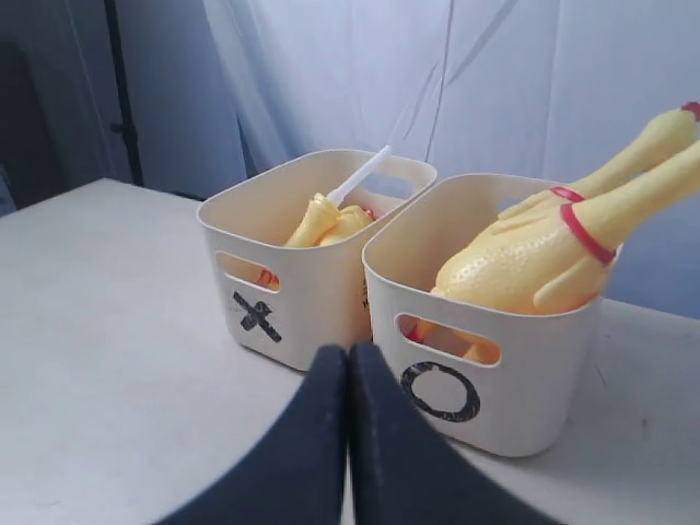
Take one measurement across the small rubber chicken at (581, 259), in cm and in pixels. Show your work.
Physical span ≈ 6.5 cm
Edges: (560, 205), (596, 295)
Apparent span = sqrt((596 - 560)^2 + (295 - 205)^2) = 97 px
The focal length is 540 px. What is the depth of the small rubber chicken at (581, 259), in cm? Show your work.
Depth = focal length * physical span / apparent span = 540 * 6.5 / 97 = 36.2 cm
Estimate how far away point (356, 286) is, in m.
0.482
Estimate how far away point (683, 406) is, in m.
0.463
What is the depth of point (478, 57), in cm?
71.6
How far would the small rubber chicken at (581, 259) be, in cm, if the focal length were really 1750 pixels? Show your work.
Depth = focal length * physical span / apparent span = 1750 * 6.5 / 97 = 117.3 cm
